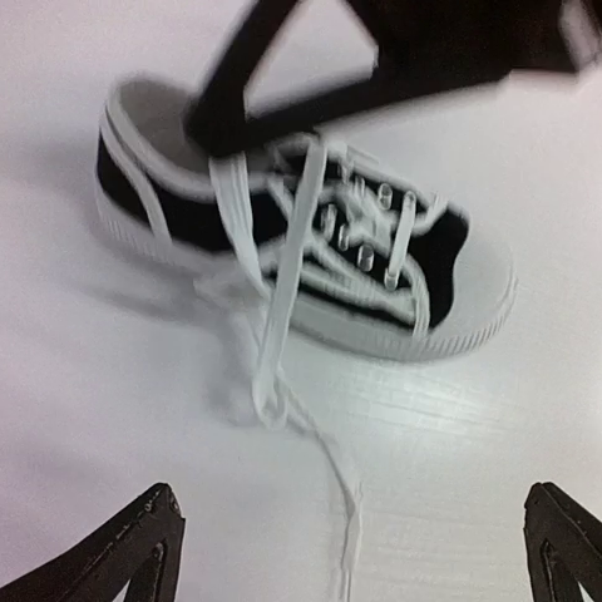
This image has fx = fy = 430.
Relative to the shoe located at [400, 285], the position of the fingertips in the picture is lower.
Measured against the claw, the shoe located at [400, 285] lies right.
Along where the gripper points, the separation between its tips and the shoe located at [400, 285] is 128 mm.
